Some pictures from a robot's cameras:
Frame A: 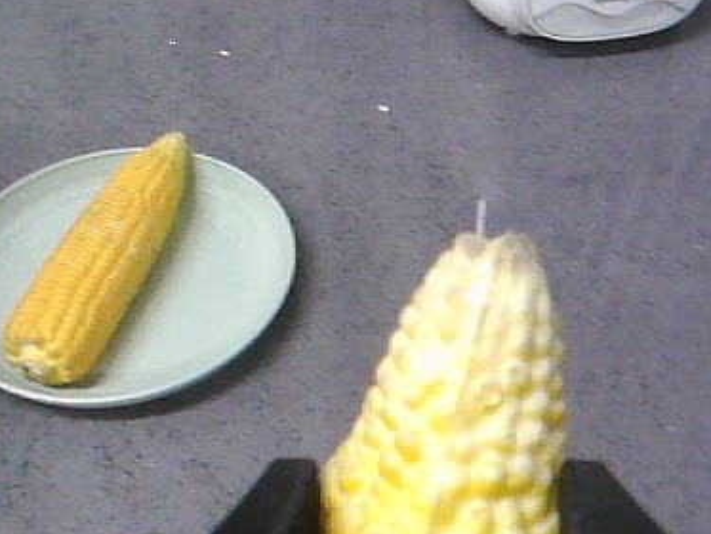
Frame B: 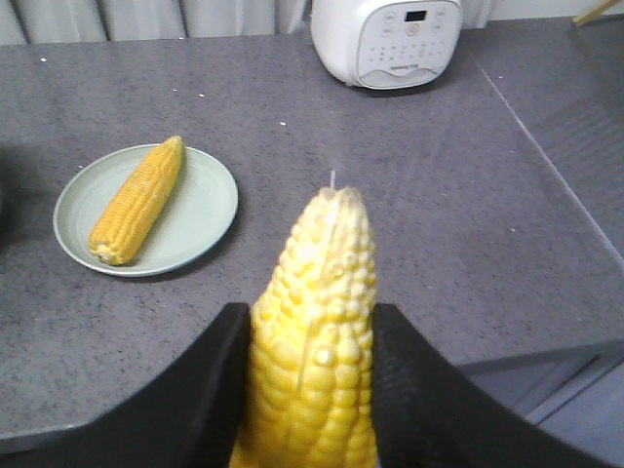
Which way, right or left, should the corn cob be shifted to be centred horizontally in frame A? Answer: right
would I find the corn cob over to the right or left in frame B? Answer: left
